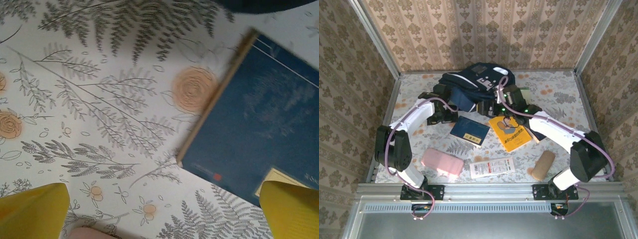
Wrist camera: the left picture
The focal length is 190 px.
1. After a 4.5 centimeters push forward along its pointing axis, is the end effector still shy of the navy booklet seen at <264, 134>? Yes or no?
Yes
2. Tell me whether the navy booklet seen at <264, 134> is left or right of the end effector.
Right
